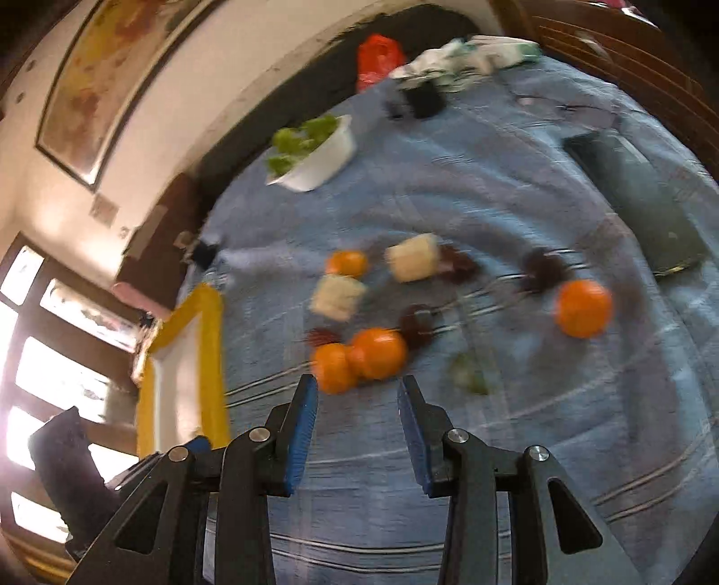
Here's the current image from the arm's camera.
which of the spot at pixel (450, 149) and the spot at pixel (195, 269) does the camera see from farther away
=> The spot at pixel (195, 269) is the farther one.
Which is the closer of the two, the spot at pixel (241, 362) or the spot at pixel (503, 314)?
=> Closer: the spot at pixel (503, 314)
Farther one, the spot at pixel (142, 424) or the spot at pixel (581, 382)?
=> It would be the spot at pixel (142, 424).
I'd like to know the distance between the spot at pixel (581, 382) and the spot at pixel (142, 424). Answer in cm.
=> Somewhere around 57.8 cm.
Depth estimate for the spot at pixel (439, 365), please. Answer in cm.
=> Its depth is about 18.1 cm.
